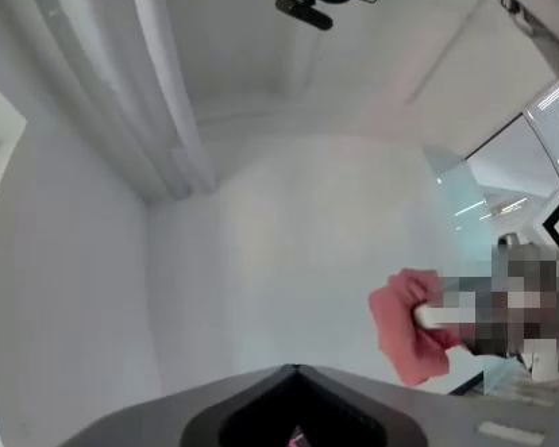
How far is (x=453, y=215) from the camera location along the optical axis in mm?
1450

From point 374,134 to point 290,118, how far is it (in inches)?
30.03

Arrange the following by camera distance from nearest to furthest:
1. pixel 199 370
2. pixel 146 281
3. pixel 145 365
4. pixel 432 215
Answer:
pixel 145 365 → pixel 199 370 → pixel 146 281 → pixel 432 215

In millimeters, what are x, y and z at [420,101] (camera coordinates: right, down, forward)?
(1490, -1417, 1852)

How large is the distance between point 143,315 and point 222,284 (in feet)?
1.767

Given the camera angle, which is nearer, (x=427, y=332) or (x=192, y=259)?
(x=427, y=332)

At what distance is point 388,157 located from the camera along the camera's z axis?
1.629m

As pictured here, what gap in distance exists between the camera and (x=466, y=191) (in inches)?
62.33

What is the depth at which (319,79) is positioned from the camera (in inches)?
76.12

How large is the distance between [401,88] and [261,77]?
1.477m

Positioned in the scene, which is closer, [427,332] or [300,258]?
[427,332]

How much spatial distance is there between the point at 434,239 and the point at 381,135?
41.22 inches

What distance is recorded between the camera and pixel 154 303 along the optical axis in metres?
1.158

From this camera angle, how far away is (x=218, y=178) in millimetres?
1497

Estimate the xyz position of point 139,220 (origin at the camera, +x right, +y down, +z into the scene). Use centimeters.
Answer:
(-93.5, -4.8, 125.8)

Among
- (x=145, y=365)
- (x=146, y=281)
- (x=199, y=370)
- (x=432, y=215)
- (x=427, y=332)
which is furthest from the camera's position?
(x=432, y=215)

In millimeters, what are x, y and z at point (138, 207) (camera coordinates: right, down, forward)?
(-947, -138, 1265)

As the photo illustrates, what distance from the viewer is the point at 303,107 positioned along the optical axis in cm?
184.4

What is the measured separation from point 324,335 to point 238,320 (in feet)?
1.755

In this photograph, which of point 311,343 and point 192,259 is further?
point 192,259

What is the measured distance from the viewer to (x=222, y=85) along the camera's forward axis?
6.497 ft

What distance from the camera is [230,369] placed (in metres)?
1.010

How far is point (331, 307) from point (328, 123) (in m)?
1.545
